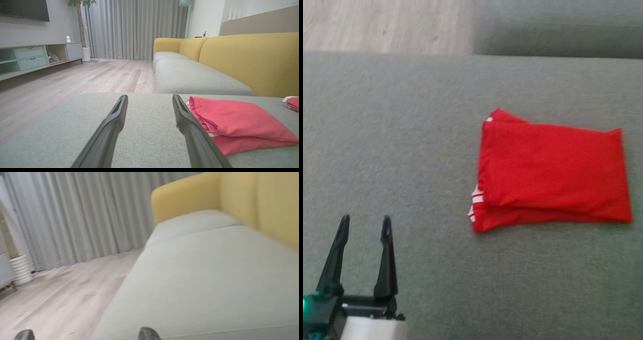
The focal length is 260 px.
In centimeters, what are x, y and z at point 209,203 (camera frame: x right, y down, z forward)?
(49.5, -43.4, 262.7)

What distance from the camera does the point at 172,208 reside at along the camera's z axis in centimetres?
270.8

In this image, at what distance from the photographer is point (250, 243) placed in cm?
101.4

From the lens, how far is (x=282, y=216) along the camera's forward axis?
3.667 feet

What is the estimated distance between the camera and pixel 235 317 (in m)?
0.527

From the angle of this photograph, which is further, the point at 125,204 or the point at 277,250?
the point at 125,204

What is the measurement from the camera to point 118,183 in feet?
11.648

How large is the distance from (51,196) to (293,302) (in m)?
3.637

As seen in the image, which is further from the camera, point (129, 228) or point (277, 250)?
point (129, 228)

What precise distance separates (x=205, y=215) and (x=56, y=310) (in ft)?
4.242

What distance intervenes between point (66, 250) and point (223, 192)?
228.1 centimetres

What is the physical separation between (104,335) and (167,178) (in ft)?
10.206

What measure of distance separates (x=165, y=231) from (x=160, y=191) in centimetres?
95.3

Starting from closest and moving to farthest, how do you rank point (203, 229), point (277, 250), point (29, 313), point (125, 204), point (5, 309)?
point (277, 250)
point (203, 229)
point (29, 313)
point (5, 309)
point (125, 204)

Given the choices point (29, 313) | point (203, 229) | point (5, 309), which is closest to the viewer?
point (203, 229)

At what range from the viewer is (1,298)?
2624mm

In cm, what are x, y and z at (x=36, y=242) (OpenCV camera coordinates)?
(-167.5, -23.3, 382.5)

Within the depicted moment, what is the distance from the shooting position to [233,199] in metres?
1.980

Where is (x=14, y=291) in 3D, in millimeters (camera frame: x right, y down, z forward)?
(-1575, 384, 2856)

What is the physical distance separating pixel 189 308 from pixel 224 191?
1.955 m

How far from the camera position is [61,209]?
3.698 metres

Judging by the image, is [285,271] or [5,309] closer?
[285,271]

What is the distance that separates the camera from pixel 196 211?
8.729 feet
